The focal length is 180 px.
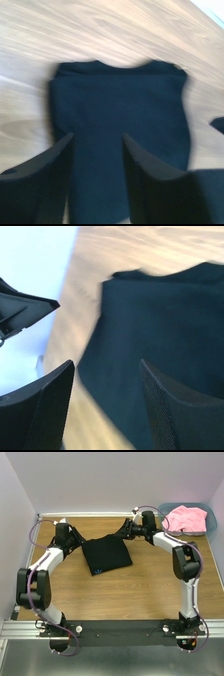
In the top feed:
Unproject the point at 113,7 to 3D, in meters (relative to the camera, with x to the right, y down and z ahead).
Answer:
(0.002, -0.160, 0.280)

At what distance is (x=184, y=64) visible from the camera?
0.387 m

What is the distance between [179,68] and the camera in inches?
14.86

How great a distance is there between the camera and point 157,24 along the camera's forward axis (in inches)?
13.19

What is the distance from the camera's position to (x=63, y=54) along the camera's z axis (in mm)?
240

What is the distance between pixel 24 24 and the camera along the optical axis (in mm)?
211

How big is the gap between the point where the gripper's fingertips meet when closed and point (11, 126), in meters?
0.123

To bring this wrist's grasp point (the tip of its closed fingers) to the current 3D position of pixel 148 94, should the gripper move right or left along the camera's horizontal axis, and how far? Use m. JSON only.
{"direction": "right", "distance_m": 0.078}

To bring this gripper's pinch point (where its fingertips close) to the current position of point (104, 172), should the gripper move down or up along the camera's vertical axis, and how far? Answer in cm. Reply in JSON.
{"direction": "down", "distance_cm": 7.5}

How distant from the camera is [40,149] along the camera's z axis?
23.1 centimetres

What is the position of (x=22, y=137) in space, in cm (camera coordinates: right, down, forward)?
(-10.9, 3.1, 21.8)

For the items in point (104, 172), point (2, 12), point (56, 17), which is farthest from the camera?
point (104, 172)

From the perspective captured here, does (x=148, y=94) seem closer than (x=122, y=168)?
No

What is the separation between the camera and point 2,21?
0.650 feet

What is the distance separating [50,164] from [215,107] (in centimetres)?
48.6

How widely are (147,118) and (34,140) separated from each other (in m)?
0.193

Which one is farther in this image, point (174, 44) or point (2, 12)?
point (174, 44)

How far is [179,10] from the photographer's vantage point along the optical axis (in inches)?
14.48

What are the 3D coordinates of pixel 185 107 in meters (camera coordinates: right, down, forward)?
(0.159, -0.008, 0.399)

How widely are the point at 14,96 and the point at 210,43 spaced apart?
0.440m

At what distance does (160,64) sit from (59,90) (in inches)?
7.89

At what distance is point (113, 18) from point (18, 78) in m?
0.169

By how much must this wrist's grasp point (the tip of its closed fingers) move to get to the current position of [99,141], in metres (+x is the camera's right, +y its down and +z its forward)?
(-0.007, 0.025, 0.123)

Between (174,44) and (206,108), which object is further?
(206,108)

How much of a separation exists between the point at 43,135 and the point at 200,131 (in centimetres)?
36.2

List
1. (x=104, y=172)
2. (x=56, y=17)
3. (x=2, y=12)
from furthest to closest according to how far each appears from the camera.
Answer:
(x=104, y=172)
(x=56, y=17)
(x=2, y=12)

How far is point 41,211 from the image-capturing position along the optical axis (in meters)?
0.064
